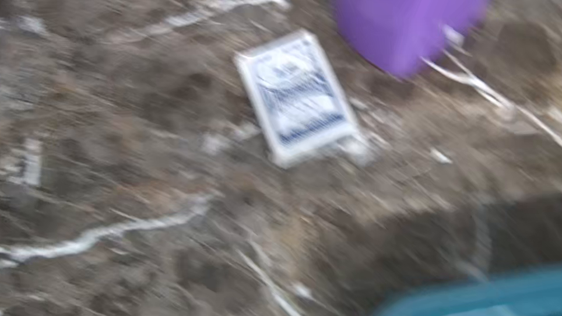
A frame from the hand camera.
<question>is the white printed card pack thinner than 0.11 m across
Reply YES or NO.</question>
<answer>YES</answer>
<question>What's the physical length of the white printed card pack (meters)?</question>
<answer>0.099</answer>
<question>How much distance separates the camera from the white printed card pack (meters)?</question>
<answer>0.310</answer>
